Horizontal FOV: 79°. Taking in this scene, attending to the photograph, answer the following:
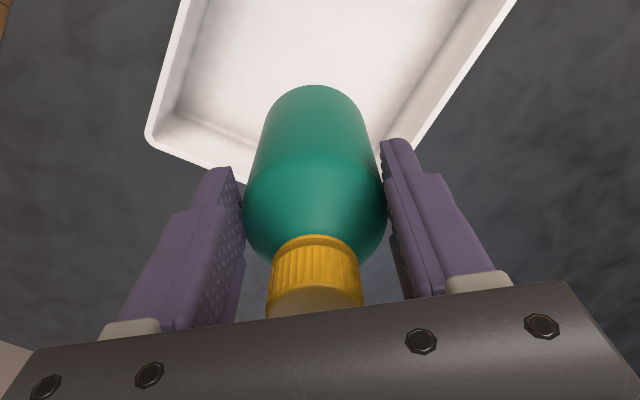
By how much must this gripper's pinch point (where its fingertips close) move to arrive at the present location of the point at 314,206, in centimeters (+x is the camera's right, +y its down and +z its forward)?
(0.2, 0.8, -2.8)

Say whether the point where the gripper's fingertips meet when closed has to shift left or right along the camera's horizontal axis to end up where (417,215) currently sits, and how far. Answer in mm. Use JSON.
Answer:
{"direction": "right", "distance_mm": 29}

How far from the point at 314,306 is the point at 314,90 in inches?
4.71

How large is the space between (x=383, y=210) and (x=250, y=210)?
0.155 ft

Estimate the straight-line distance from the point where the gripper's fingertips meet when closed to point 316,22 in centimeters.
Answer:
34.2

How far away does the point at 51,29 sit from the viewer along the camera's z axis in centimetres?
43.8

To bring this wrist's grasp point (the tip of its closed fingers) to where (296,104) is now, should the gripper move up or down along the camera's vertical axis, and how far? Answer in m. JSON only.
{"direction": "up", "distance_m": 0.037}

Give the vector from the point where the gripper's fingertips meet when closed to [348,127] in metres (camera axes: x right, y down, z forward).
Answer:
(0.015, -0.024, 0.009)

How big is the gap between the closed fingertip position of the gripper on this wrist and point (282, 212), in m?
0.03

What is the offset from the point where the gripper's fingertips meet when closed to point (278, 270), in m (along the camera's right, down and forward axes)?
(-0.008, 0.026, -0.041)

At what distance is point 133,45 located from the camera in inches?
17.68

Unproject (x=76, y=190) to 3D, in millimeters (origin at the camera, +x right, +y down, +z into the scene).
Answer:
(-343, -13, 550)

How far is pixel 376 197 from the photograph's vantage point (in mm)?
137

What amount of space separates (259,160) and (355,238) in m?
0.05

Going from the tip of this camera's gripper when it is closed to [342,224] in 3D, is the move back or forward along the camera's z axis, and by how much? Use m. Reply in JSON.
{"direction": "back", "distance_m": 0.028}

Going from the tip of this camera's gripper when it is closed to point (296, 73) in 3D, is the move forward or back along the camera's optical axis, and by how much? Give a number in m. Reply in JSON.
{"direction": "forward", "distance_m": 0.312}

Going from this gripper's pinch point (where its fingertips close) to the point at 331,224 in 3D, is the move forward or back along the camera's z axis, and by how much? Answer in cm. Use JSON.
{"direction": "back", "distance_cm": 2.9}

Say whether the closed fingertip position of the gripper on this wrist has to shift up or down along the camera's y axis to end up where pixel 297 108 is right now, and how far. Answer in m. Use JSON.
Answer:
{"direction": "up", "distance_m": 0.034}

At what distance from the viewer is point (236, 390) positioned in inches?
2.27

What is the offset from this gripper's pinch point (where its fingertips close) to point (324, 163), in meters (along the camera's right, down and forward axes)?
(0.005, -0.006, -0.023)
